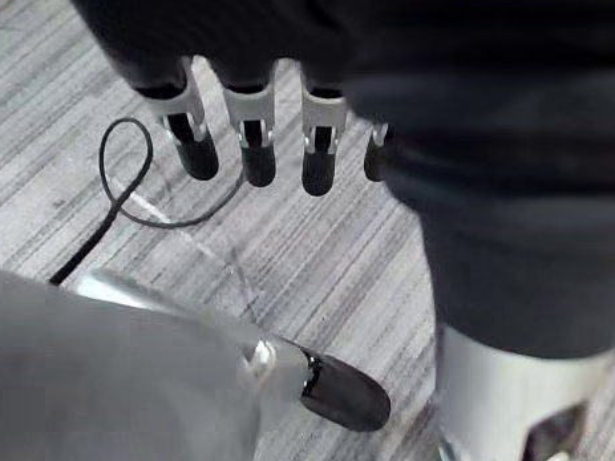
Ranking pixel 262,263 and pixel 206,368 by depth, the farther comes out as pixel 262,263.
In this image, the depth of pixel 233,391 is roughly 17.6 centimeters.
The camera sees pixel 152,367 at a depth of 14.5 centimeters.
In camera coordinates, pixel 49,73 has a depth of 64.5 centimeters.
In terms of distance to the camera, between pixel 81,318 and pixel 360,443 the larger belongs to pixel 360,443.
The direct distance between pixel 49,73 and pixel 262,263 works out to 45.7 centimeters.
